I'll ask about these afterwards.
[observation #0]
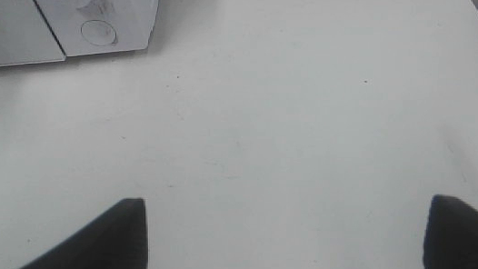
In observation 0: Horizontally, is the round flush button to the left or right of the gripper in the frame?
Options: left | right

left

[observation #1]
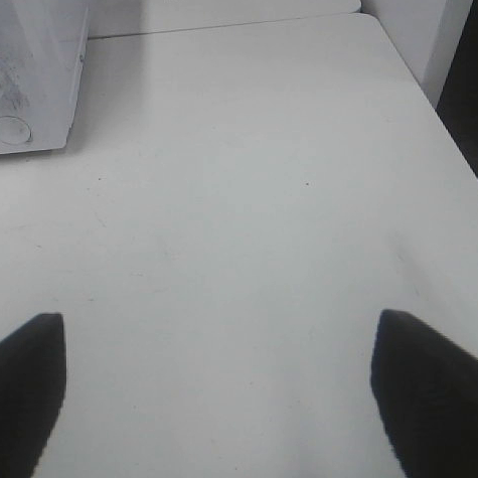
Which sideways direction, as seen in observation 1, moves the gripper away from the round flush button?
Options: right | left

right

